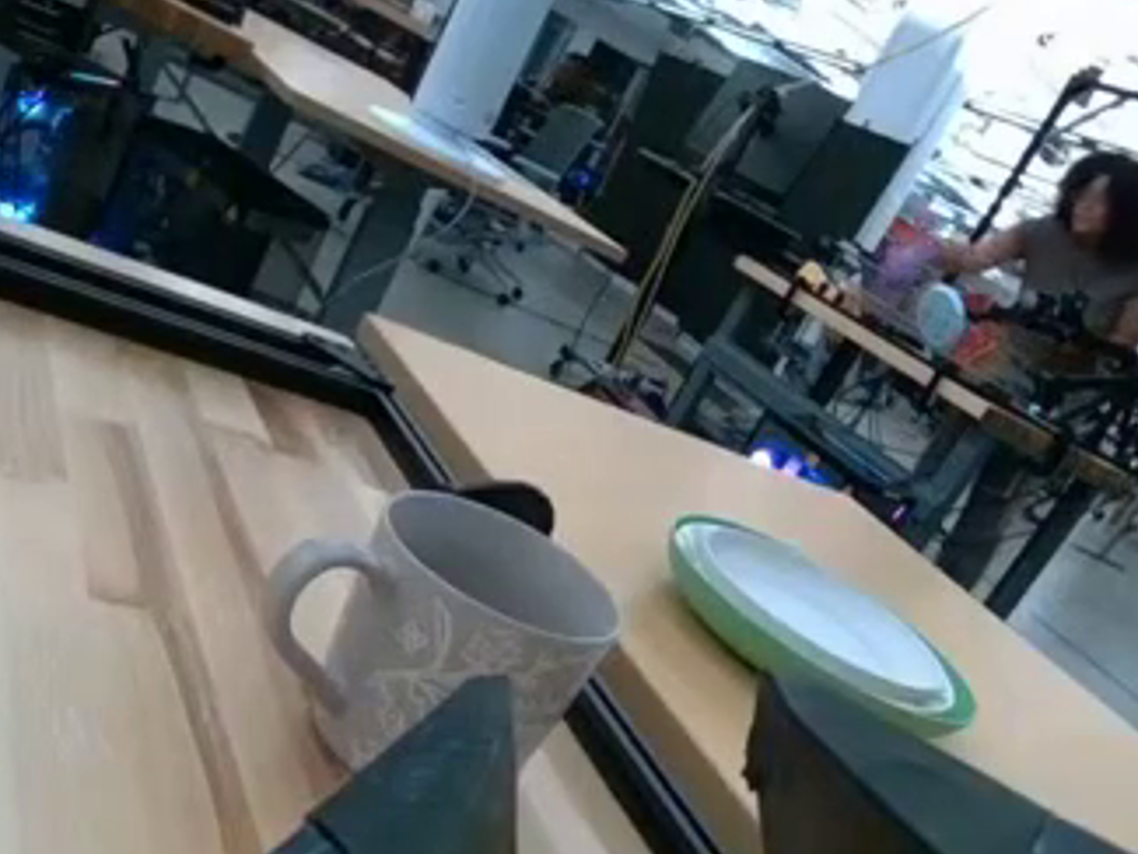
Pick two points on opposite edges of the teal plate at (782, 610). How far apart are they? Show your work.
True size ≈ 23.1 cm
Opposite edges: (668, 538), (959, 727)
Apparent size = √((959 - 668)² + (727 - 538)²) = 347 px
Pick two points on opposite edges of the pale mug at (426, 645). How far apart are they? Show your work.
True size ≈ 12.6 cm
Opposite edges: (312, 702), (582, 568)
Apparent size = √((582 - 312)² + (702 - 568)²) = 301 px
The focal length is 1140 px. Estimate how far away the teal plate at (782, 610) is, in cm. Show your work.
Distance = focal length × true size / apparent size = 1140 × 23.1 / 347 = 75.9 cm
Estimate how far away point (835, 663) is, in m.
0.727
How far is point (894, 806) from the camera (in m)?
0.076
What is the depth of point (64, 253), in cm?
77.5
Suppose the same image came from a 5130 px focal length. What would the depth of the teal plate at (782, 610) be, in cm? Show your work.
Distance = focal length × true size / apparent size = 5130 × 23.1 / 347 = 341.5 cm
